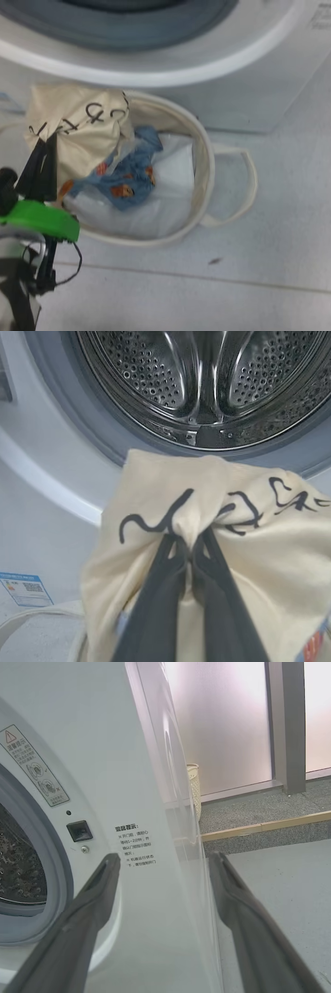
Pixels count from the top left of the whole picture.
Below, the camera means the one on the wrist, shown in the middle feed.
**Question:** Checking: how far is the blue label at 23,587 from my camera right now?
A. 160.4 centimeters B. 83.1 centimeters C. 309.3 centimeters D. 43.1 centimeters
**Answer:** D

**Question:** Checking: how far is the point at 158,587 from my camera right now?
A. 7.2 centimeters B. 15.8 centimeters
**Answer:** A

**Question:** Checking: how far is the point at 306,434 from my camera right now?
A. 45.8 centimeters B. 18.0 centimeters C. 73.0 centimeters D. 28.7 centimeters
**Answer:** D

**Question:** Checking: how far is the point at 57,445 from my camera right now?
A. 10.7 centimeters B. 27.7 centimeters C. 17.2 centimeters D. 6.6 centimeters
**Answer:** B

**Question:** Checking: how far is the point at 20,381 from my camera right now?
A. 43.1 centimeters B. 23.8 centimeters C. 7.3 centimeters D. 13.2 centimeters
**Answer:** B

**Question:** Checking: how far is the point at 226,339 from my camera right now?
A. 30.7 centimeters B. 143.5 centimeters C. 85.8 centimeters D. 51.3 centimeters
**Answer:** D

